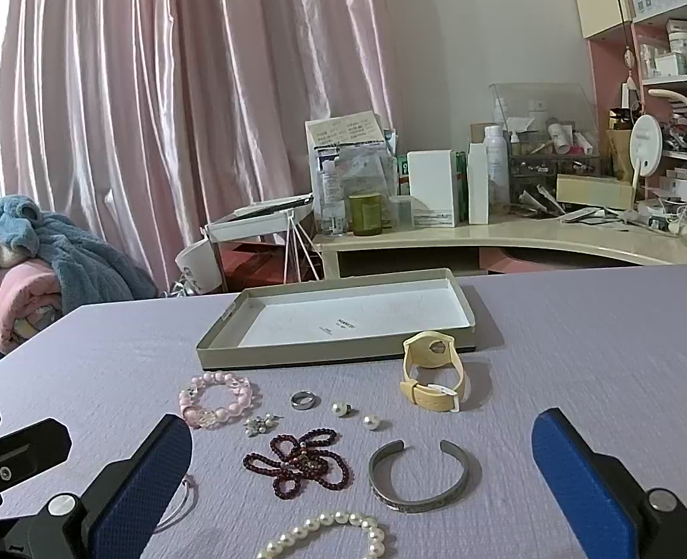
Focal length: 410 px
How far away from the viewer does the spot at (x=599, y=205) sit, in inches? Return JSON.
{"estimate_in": 36.3}
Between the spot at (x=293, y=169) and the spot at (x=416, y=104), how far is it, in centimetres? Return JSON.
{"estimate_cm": 43.5}
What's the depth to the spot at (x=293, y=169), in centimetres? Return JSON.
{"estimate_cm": 124.9}
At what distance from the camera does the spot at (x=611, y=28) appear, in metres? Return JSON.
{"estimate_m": 0.858}
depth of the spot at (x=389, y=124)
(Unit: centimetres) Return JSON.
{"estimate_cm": 113.6}
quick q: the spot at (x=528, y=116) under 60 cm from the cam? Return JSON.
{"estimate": false}
